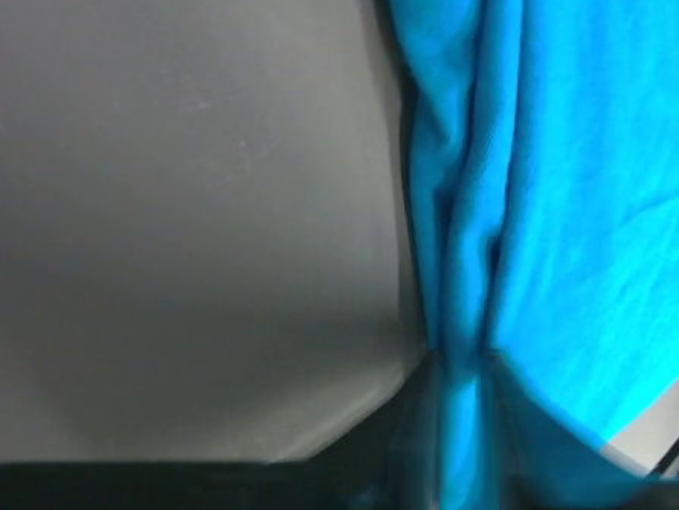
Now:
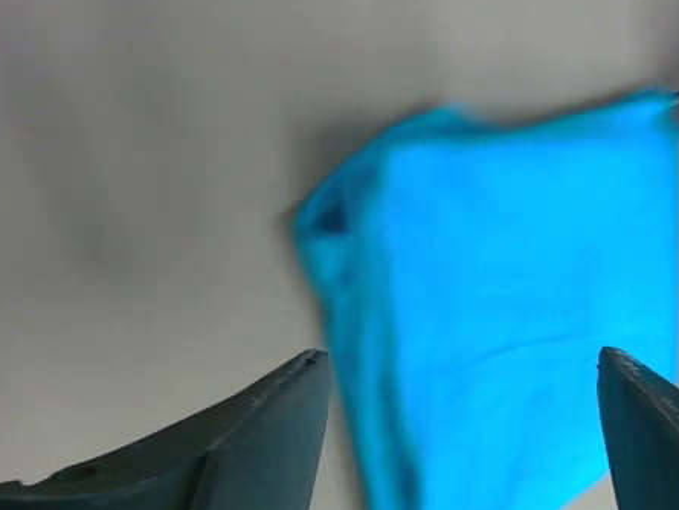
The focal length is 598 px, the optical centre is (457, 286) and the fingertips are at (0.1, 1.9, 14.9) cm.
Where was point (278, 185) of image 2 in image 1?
out of view
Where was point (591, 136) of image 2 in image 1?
out of view
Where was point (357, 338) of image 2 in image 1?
[465, 177]
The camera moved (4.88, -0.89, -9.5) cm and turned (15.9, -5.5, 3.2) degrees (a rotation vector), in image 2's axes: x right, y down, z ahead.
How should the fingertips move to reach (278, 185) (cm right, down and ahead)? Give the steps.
Match in image 1: out of view, so can't triangulate
Depth by eye ≈ 19.5 cm
Right of the camera = (x − centre x) × depth / focal length = (278 − 457) × 19.5 / 598 = -5.8 cm
Down from the camera = (y − centre y) × depth / focal length = (185 − 286) × 19.5 / 598 = -3.3 cm
Offset = (right, down, depth) − fingertips = (-5.8, -3.3, 19.5) − (0.1, 1.9, 14.9) = (-5.9, -5.2, 4.6) cm
Would the fingertips close on that exact spot? no
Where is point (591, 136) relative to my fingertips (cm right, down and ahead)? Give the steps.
Match in image 1: out of view, so can't triangulate
Depth by eye ≈ 26.4 cm
Right of the camera = (x − centre x) × depth / focal length = (591 − 457) × 26.4 / 598 = 5.9 cm
Down from the camera = (y − centre y) × depth / focal length = (136 − 286) × 26.4 / 598 = -6.6 cm
Offset = (right, down, depth) − fingertips = (5.9, -6.6, 26.4) − (0.1, 1.9, 14.9) = (5.8, -8.5, 11.5) cm
Would the fingertips close on that exact spot? no
